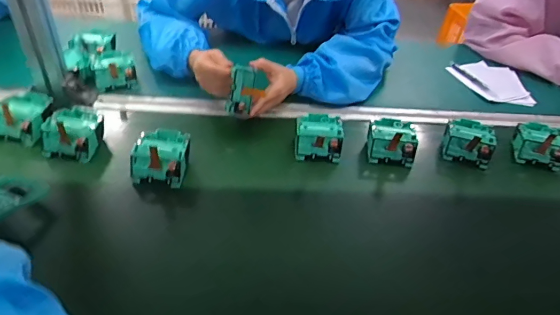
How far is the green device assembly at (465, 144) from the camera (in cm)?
69.1
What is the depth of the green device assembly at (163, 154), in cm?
61.4
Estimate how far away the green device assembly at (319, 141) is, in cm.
67.5
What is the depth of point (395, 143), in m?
0.656
